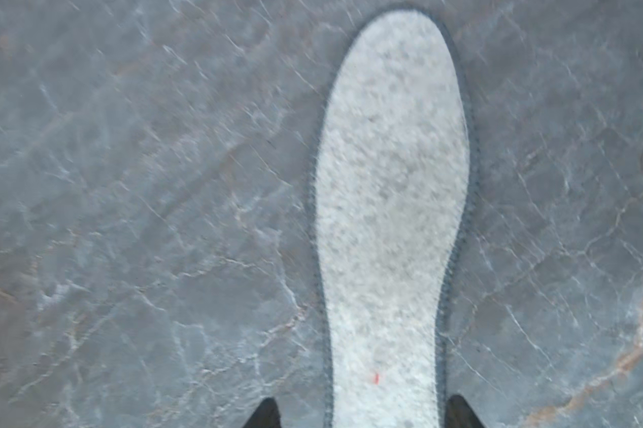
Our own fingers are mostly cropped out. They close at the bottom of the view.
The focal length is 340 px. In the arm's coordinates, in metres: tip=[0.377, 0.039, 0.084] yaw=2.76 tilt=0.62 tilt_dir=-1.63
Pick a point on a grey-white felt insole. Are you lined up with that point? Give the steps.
Grey-white felt insole: pixel (388, 225)
Going straight down, the gripper lands at: (388, 361)
Offset right in the image ≈ 0.001 m
Offset up in the image ≈ 0.059 m
Image right, in the arm's axes = (cos(yaw), sin(yaw)) = (cos(2.76), sin(2.76)) = (-0.928, 0.372)
Image up, in the arm's axes = (-sin(yaw), cos(yaw)) = (-0.372, -0.928)
Move = offset right · image right + offset up · image up = 0.001 · (-0.928, 0.372) + 0.059 · (-0.372, -0.928) = (-0.023, -0.054) m
Target = tip + move = (0.377, 0.039) + (-0.023, -0.054) = (0.354, -0.015) m
Distance to move = √((-0.023)² + (-0.054)²) = 0.059 m
Lined up (within 0.02 m)? 0.059 ≥ 0.02, so no
